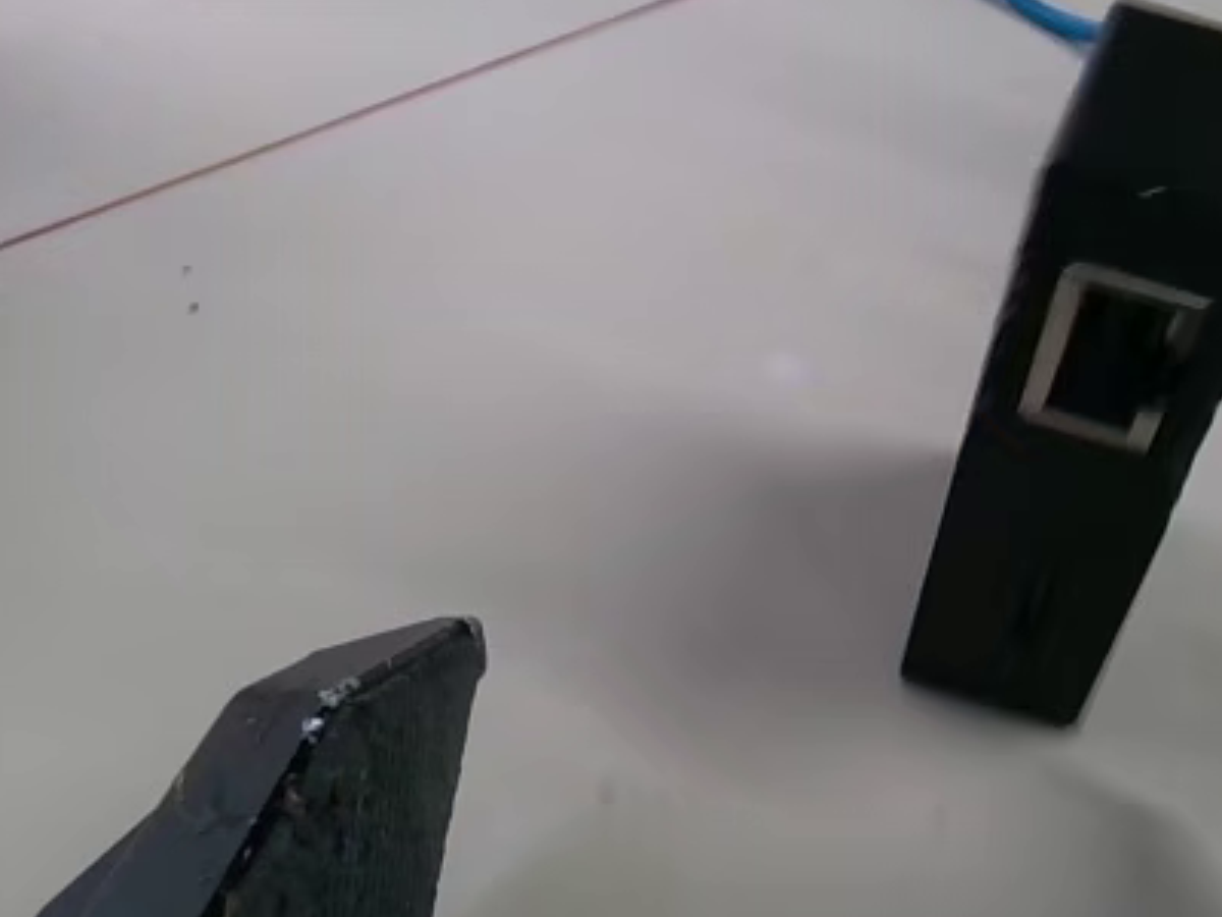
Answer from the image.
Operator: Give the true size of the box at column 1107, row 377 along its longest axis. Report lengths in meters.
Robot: 0.073 metres
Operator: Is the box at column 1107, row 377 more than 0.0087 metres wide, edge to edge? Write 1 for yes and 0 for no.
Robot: 1
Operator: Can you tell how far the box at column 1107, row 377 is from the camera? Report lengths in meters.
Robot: 0.103 metres
